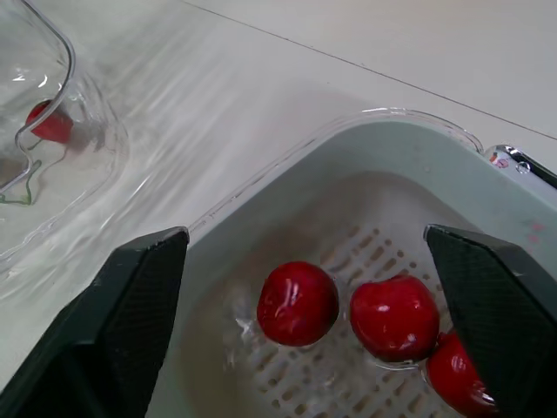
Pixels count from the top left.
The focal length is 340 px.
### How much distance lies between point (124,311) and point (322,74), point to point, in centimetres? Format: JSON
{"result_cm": 22.7}

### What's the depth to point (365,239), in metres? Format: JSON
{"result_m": 0.167}

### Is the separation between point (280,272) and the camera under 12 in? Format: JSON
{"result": true}

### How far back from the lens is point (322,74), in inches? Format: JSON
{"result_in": 9.7}

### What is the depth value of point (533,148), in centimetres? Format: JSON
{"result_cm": 20.6}

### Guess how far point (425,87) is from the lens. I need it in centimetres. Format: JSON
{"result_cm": 23.3}

